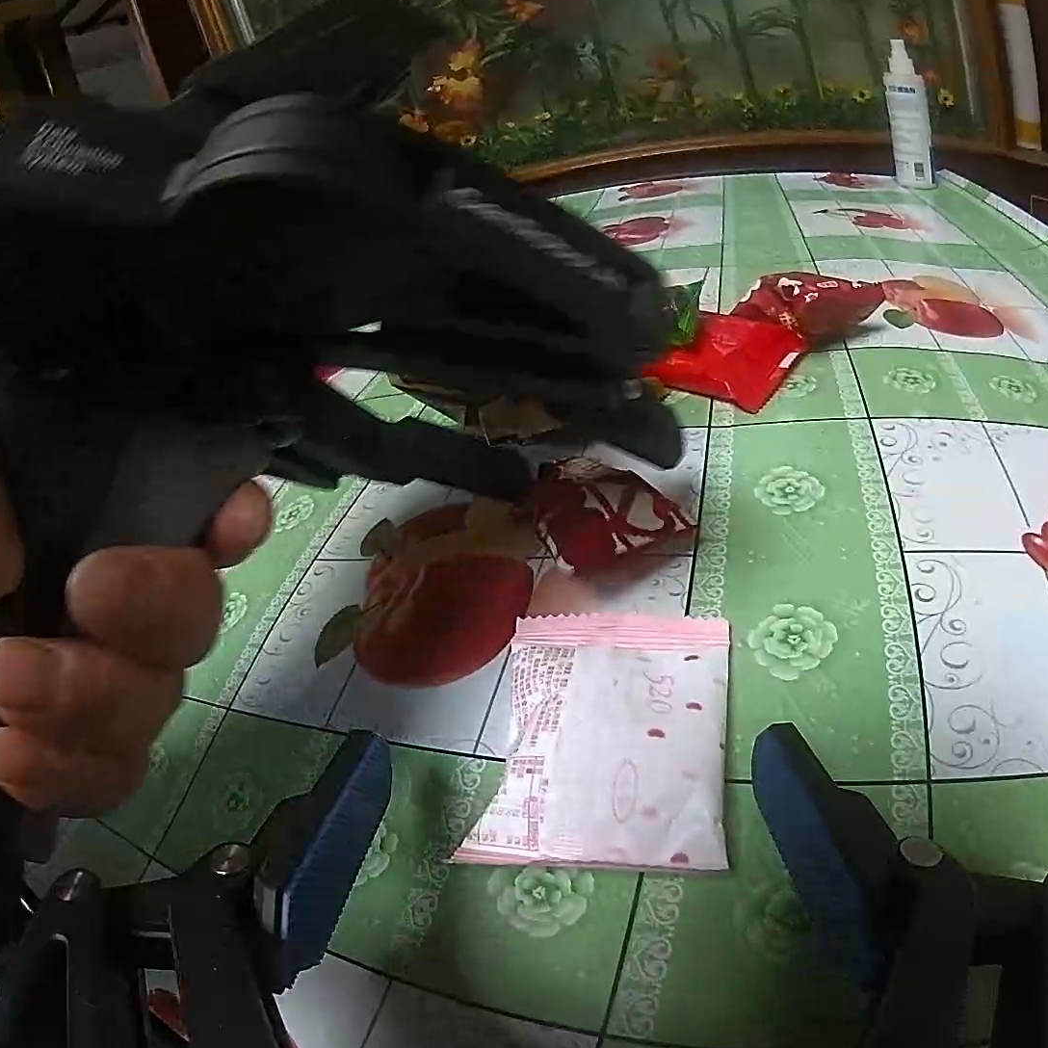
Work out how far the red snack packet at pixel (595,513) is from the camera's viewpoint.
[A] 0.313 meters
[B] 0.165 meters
B
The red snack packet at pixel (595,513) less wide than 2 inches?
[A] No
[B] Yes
B
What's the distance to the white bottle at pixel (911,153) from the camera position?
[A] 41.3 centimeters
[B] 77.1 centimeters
A
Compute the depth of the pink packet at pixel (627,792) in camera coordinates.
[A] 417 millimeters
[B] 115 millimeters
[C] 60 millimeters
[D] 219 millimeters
B
